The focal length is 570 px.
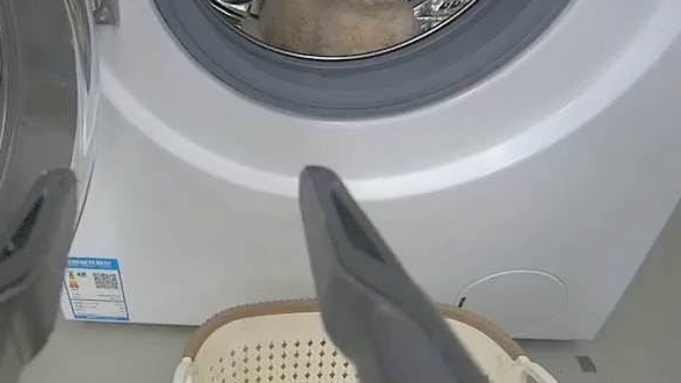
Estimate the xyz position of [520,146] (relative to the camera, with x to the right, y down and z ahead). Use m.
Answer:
(0.151, -0.040, 0.539)

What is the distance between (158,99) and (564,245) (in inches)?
16.27

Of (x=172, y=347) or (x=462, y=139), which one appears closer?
(x=462, y=139)

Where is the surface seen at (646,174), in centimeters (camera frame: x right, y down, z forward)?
(26.1, -1.6, 56.5)

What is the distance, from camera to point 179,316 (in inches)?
25.37

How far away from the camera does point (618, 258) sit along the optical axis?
0.636 meters

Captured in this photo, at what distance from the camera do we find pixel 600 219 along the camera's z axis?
1.962 feet

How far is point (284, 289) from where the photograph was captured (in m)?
0.625

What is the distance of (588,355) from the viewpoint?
751 mm

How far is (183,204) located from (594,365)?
0.510m

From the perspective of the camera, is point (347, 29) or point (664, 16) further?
point (347, 29)

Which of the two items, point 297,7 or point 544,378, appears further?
point 297,7

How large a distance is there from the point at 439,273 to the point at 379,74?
225 millimetres

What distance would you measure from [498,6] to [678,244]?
0.576m

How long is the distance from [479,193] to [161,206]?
0.295m

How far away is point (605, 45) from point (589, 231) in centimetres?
18.9

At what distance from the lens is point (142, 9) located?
0.425 metres

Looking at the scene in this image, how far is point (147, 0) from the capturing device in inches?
16.56

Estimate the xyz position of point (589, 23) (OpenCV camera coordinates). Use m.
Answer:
(0.189, -0.130, 0.483)

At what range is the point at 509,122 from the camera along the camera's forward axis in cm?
53.4

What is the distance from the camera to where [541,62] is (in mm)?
501
